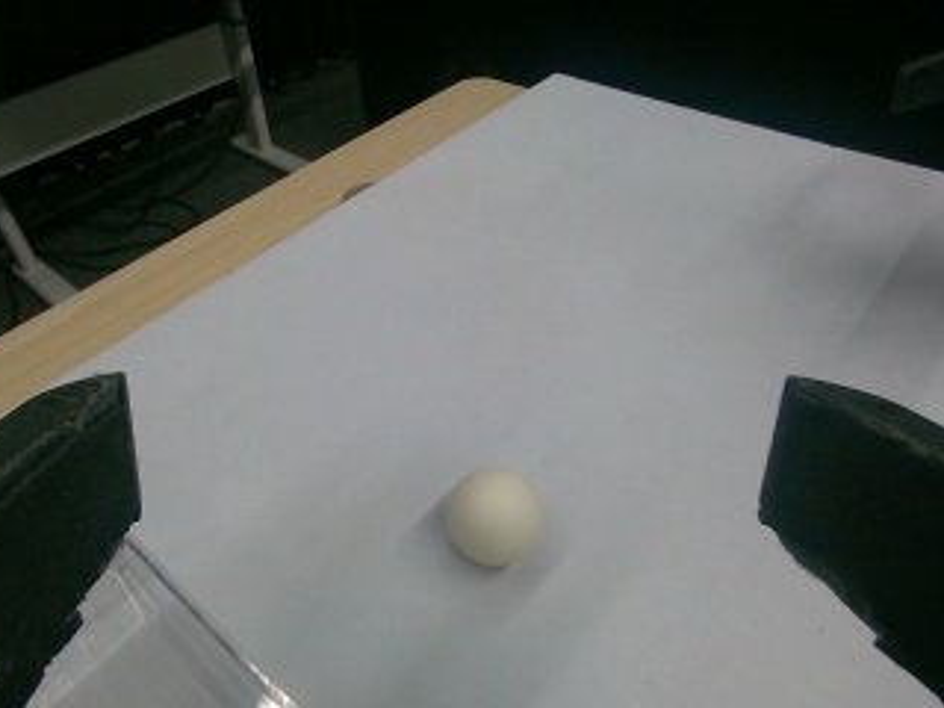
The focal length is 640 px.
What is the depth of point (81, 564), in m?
0.072
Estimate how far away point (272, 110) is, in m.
2.204
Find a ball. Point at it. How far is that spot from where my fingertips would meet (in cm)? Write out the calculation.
Where the fingertips would meet: at (450, 390), depth: about 11.2 cm
Ball: at (494, 517), depth: about 25.0 cm
Forward = object depth - fingertip depth = 25.0 - 11.2 = 13.8 cm
Right of the fingertips: about 3.0 cm
Down from the fingertips: about 5.8 cm
Straight-line distance = sqrt(forward^2 + right^2 + down^2) = sqrt(13.8^2 + 3.0^2 + 5.8^2) = 15.3 cm
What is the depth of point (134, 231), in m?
1.699
